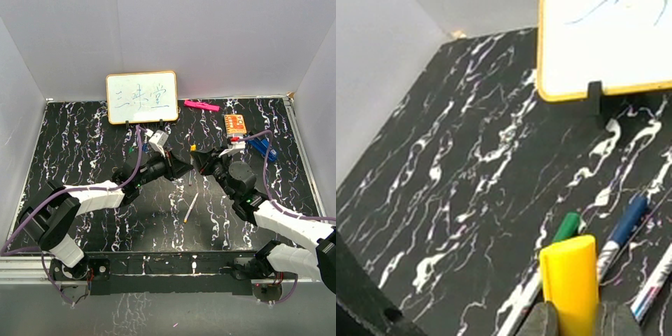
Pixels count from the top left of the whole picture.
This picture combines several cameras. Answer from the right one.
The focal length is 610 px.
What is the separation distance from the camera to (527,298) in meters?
0.46

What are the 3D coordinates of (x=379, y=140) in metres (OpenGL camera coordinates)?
(-0.155, 0.033, -0.822)

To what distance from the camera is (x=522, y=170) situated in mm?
586

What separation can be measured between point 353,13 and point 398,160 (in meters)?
0.22

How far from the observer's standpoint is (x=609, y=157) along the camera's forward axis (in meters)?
0.52

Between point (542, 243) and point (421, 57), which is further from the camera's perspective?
point (421, 57)

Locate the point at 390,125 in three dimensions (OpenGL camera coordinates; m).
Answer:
(-0.143, 0.053, -0.834)

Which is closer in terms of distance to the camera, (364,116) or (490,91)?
(490,91)

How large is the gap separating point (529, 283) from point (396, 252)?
201 millimetres

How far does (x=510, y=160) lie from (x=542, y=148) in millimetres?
38

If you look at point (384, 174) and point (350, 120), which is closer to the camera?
point (384, 174)

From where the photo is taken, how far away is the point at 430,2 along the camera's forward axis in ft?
2.94

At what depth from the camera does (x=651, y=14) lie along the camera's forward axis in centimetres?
51.3

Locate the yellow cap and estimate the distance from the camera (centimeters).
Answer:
(571,313), 13.9 centimeters

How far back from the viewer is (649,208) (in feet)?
1.48

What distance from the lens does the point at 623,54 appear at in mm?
527

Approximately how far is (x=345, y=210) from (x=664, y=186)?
1.390ft

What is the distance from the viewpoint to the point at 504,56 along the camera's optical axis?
77.4 centimetres
